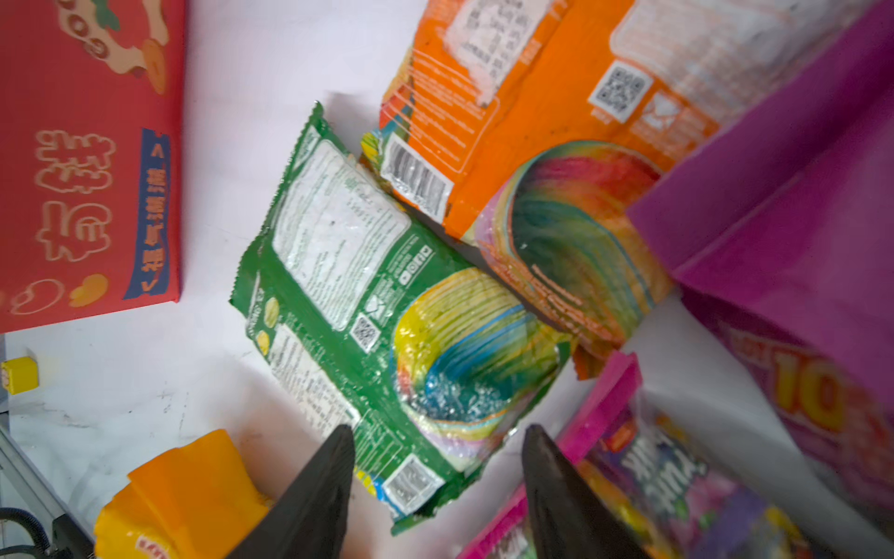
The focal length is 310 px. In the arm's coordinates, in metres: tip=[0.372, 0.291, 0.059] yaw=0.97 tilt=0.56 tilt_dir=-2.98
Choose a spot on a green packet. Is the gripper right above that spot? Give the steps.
Green packet: pixel (405, 350)
Spot straight below the gripper: (463, 410)
Gap right in the image ≈ -0.023 m
Gap up in the image ≈ 0.018 m
Image right, in the arm's axes = (cos(yaw), sin(yaw)) = (cos(0.97), sin(0.97)) = (0.565, 0.825)
Image up, in the arm's axes = (-sin(yaw), cos(yaw)) = (-0.825, 0.565)
Move = gap right * image right + gap up * image up = -0.023 * (0.565, 0.825) + 0.018 * (-0.825, 0.565) = (-0.028, -0.009) m
New position = tip + move = (0.372, 0.291) + (-0.028, -0.009) = (0.344, 0.282) m
Distance to move = sqrt((-0.028)^2 + (-0.009)^2) = 0.029 m
Lined up (within 0.02 m)? 0.029 >= 0.02, so no
